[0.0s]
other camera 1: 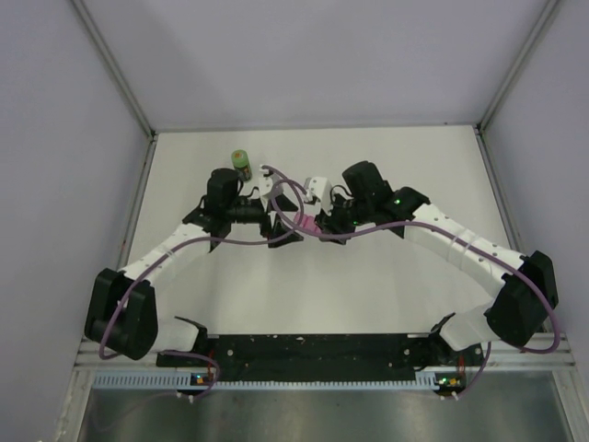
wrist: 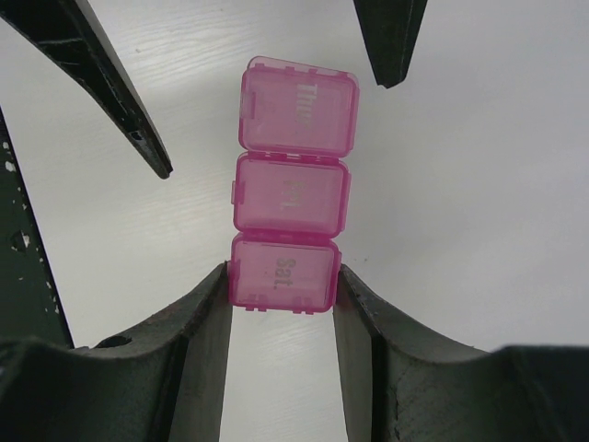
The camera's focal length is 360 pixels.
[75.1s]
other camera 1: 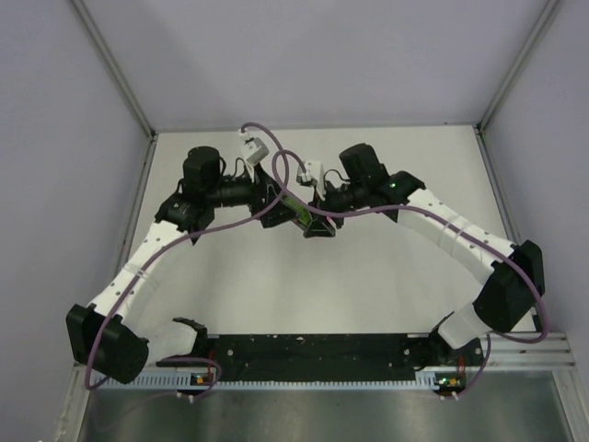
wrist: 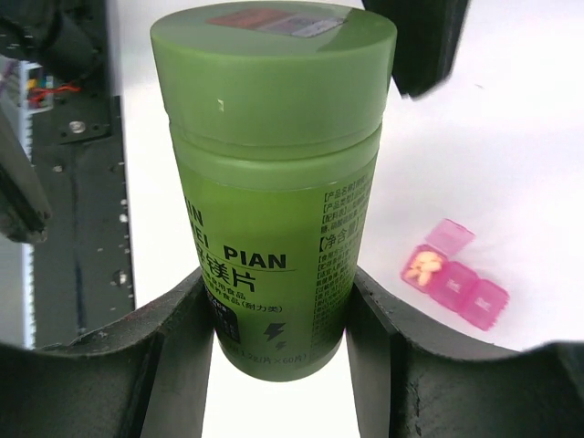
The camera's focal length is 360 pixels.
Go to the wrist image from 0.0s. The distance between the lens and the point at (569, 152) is 32.1cm.
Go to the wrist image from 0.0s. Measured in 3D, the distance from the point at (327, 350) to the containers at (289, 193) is 23.4cm.
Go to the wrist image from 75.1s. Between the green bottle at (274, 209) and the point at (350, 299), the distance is 6.2cm.
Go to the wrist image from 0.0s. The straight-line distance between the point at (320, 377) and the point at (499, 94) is 29.9cm.
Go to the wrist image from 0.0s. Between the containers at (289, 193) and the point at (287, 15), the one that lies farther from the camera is the point at (287, 15).
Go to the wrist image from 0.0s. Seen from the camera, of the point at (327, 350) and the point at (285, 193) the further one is the point at (327, 350).
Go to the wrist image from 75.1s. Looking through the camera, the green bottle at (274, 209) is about 7.2cm away.
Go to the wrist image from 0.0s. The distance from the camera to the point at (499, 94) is 31.7cm.
